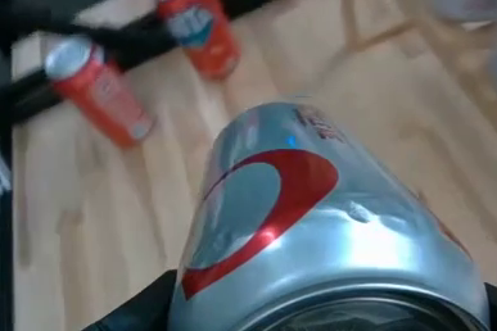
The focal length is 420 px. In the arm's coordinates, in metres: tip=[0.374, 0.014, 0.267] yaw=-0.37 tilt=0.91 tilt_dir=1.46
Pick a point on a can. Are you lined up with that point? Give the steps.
Can: at (326, 314)
Going straight down, the gripper lands at: (332, 292)
Error right in the picture ≈ 0.008 m
Error up in the picture ≈ -0.017 m
Picture right, in the arm's axes = (cos(yaw), sin(yaw)) = (cos(-0.37), sin(-0.37)) = (0.932, -0.362)
Picture up, in the arm's axes = (-sin(yaw), cos(yaw)) = (0.362, 0.932)
Move = error right · picture right + error up · picture up = 0.008 · (0.932, -0.362) + (-0.017) · (0.362, 0.932) = (0.001, -0.019) m
Goal = tip + move = (0.374, 0.014) + (0.001, -0.019) = (0.375, -0.005) m
Distance to move = √(0.001² + (-0.019)²) = 0.019 m
Lined up (within 0.02 m)? 0.019 < 0.02, so yes
